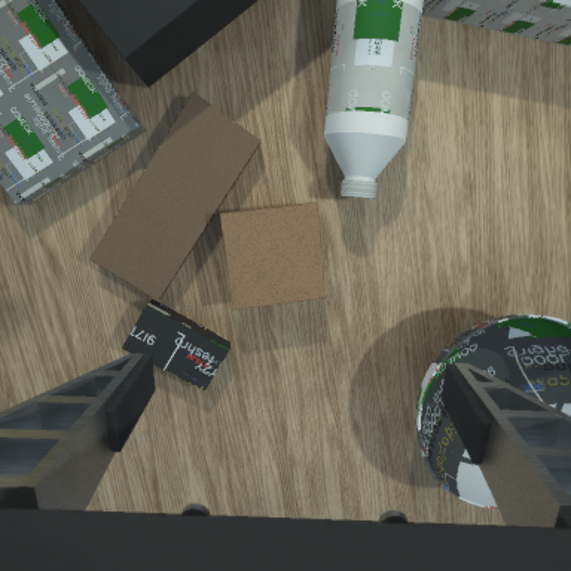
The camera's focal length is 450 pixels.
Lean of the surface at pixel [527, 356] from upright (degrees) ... 45°
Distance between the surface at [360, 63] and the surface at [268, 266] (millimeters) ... 170mm
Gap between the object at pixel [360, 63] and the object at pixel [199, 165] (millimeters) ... 52mm
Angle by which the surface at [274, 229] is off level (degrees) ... 0°
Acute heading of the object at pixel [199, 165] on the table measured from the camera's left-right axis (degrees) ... 56°
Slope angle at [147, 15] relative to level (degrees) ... 0°
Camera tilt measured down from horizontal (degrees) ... 78°
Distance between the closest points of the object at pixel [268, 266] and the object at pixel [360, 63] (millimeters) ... 22mm
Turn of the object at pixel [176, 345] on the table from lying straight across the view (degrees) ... 31°
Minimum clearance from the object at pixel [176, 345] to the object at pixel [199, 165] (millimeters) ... 7mm
